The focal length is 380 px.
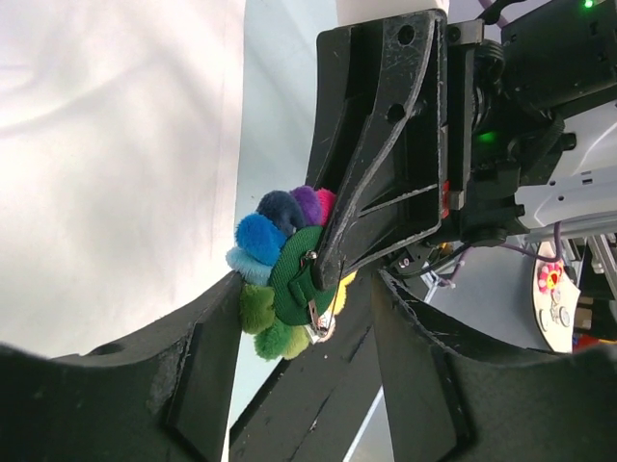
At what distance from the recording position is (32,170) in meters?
0.26

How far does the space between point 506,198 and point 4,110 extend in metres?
0.46

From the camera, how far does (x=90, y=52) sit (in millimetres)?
296

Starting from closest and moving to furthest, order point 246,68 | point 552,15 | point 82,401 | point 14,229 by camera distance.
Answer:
point 82,401
point 552,15
point 14,229
point 246,68

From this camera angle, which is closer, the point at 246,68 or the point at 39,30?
the point at 39,30

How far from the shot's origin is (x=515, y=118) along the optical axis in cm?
24.6

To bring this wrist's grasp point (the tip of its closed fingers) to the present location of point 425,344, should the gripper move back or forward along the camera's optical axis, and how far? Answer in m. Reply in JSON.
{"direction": "back", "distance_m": 0.069}

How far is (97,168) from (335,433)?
0.33m

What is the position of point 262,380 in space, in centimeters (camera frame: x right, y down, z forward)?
(-4.6, 13.7, 35.0)

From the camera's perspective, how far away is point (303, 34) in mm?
460

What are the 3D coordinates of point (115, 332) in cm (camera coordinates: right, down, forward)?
(-14.6, 7.3, 27.7)

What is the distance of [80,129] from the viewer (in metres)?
0.28

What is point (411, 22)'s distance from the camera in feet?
0.52

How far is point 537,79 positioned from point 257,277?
0.20 metres

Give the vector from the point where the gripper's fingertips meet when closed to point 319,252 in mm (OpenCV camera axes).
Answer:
(5, -10, 8)

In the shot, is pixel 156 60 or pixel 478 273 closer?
pixel 156 60

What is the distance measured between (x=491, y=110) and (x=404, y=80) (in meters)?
0.10

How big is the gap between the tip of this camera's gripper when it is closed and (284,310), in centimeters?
1.6

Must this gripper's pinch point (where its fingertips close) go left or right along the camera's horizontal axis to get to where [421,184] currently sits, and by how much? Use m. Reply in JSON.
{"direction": "right", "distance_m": 0.058}

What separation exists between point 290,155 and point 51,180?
0.744 ft

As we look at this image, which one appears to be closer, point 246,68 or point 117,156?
point 117,156

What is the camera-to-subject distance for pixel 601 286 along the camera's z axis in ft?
4.17

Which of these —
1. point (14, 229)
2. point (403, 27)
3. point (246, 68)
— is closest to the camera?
point (403, 27)

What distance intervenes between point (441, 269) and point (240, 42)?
406 mm

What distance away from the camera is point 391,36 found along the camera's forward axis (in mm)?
166

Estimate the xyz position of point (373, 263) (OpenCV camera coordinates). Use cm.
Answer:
(7.7, 3.6, 46.8)

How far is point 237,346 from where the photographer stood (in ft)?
0.44
